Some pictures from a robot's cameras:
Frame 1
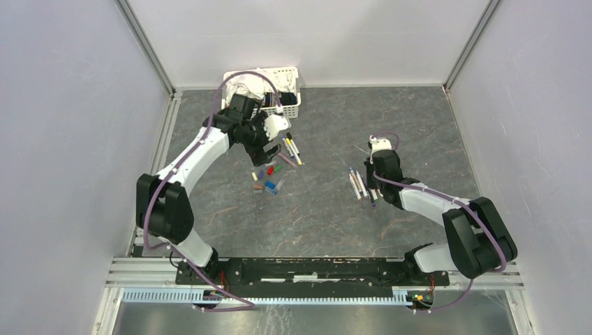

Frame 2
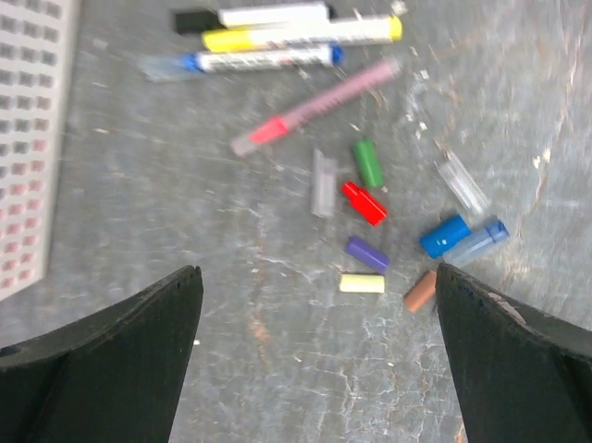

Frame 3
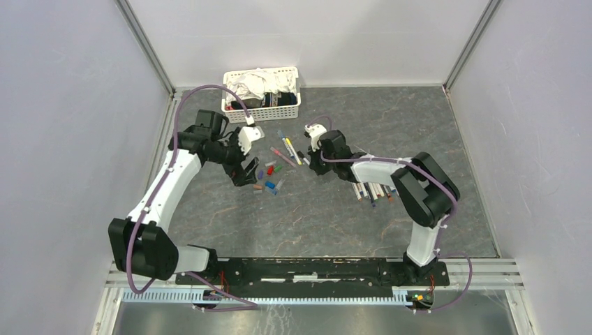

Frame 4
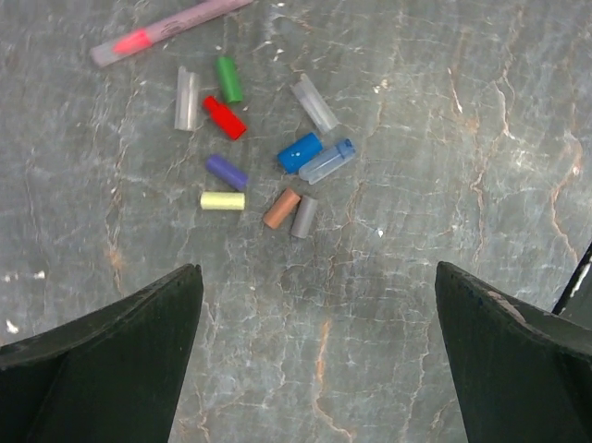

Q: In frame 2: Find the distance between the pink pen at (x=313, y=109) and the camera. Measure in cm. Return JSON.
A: {"estimate_cm": 25}
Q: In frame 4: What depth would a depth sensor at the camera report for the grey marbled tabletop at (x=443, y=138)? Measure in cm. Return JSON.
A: {"estimate_cm": 29}
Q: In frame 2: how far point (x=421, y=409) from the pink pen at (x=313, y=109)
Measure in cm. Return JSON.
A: {"estimate_cm": 24}
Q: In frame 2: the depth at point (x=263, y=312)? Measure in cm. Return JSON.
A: {"estimate_cm": 31}
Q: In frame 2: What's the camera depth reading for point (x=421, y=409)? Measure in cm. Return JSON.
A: {"estimate_cm": 30}
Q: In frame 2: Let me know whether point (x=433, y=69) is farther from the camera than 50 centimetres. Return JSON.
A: {"estimate": false}
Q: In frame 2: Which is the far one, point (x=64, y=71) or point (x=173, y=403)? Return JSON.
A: {"estimate": "point (x=64, y=71)"}
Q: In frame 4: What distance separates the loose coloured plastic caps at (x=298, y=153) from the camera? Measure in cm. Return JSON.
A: {"estimate_cm": 28}
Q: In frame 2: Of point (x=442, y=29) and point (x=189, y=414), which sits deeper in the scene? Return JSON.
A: {"estimate": "point (x=189, y=414)"}
